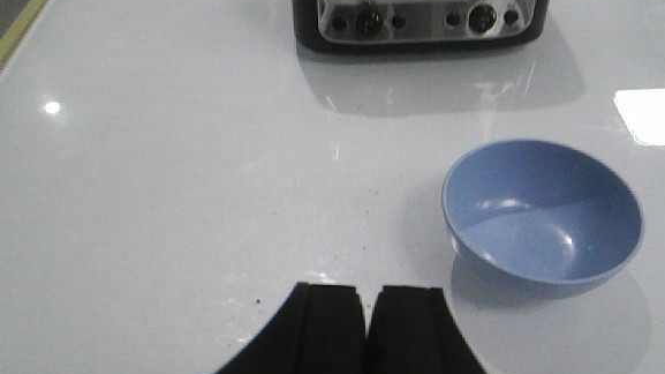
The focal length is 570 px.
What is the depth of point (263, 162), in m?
0.495
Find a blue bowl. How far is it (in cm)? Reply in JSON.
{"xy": [536, 211], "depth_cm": 44.7}
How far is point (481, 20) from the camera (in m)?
0.562
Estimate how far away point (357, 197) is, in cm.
46.5
